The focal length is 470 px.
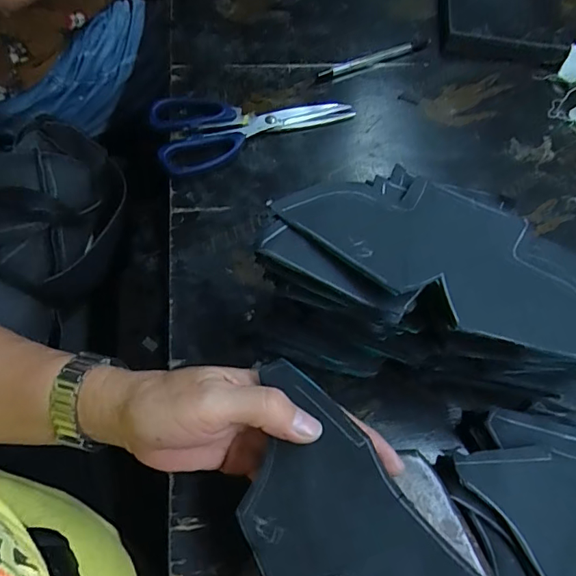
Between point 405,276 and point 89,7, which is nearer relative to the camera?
point 405,276

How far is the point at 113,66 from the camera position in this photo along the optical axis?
0.611 meters

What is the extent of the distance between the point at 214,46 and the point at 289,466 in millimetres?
430

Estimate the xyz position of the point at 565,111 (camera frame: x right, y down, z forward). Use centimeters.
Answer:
(27.1, -17.3, 47.1)

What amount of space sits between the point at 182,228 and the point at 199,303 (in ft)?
0.229

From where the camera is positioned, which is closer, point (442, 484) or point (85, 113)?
point (442, 484)

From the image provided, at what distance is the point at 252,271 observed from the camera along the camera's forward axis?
37.7cm

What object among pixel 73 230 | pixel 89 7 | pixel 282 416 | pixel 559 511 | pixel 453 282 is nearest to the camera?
pixel 282 416

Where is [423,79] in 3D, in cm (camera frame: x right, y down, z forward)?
(13.7, -21.2, 48.5)

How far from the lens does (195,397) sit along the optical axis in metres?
0.229

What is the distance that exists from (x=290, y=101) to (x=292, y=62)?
5.1 centimetres

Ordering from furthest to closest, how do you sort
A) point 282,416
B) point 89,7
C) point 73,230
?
point 89,7 → point 73,230 → point 282,416

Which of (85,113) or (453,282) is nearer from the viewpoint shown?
(453,282)

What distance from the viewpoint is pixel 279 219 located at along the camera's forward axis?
26.6cm

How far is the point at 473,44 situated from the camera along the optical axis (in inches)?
19.46

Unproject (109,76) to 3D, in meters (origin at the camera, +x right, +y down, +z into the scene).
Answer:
(-0.234, -0.276, 0.618)

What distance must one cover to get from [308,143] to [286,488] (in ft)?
1.022

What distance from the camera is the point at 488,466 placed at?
291 millimetres

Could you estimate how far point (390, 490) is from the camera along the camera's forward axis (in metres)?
0.238

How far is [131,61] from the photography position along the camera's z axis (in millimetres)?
614

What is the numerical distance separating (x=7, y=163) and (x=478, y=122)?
0.454m

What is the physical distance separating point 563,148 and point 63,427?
48.3 cm

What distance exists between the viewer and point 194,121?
0.440 m
